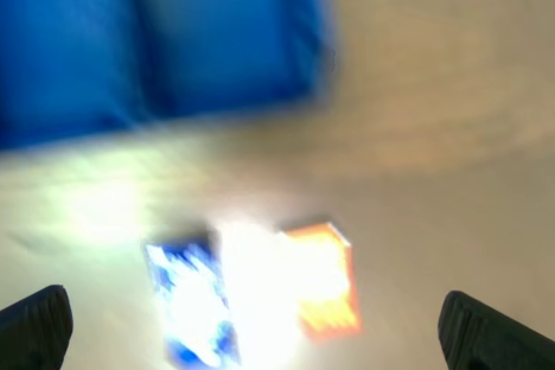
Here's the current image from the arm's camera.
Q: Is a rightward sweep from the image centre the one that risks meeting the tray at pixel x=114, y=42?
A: no
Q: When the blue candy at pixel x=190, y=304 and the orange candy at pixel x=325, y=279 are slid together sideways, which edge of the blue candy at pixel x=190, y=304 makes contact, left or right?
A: right
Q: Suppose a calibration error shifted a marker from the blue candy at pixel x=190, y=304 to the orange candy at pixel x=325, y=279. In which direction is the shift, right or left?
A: right
